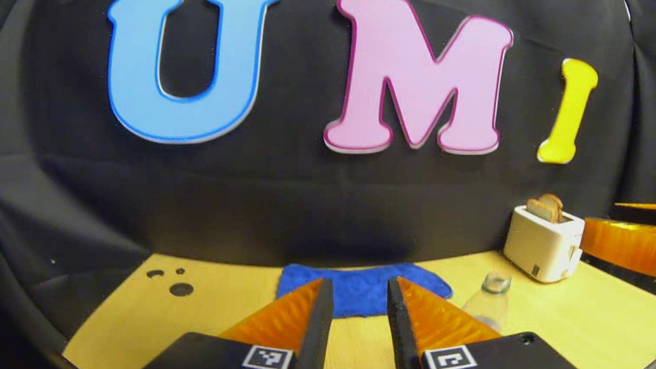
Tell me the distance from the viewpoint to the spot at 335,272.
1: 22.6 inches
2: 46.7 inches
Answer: 1
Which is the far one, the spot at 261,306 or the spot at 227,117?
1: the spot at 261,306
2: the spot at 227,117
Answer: 1
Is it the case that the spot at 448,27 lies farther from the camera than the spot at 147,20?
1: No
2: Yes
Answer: 2
